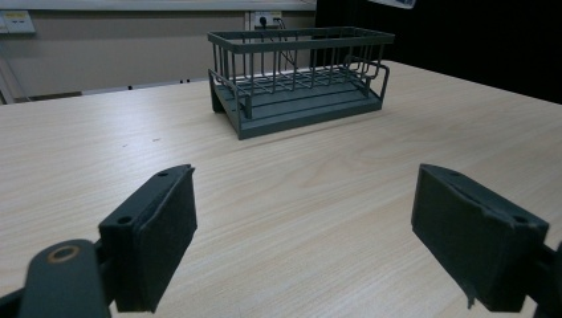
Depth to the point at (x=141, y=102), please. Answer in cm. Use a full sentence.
Seen from the camera, the point at (x=141, y=102) lies at a depth of 42.4 centimetres.
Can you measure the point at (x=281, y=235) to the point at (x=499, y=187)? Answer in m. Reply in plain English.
Straight-line distance, the point at (x=281, y=235) to the point at (x=499, y=187): 0.218 metres.
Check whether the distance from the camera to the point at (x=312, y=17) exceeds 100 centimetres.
Yep.
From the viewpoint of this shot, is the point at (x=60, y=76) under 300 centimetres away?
Yep.
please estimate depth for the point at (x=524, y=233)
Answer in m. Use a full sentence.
The point at (x=524, y=233) lies at roughly 0.061 metres from the camera.
